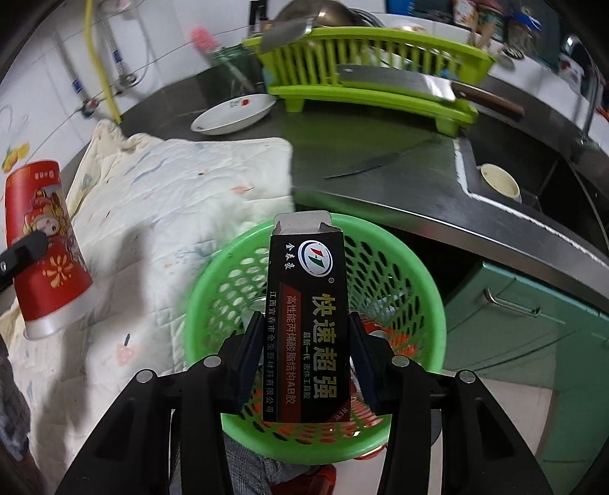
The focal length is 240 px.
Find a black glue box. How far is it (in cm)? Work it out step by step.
Position in the image: (307, 320)
Opposite edges: (265, 316), (348, 316)
Size in pixels = 348 - 265 = 83 px
True size ~ 4.1 cm
Distance from the camera = focal length * true size / size in pixels = 240 * 4.1 / 83 = 11.9 cm
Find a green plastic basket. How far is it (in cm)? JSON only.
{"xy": [411, 274], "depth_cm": 23.1}
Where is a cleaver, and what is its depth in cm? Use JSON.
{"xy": [396, 82], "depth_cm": 26.2}
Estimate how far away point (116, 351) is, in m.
0.176
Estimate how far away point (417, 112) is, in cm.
31.0
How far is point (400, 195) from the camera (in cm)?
24.9
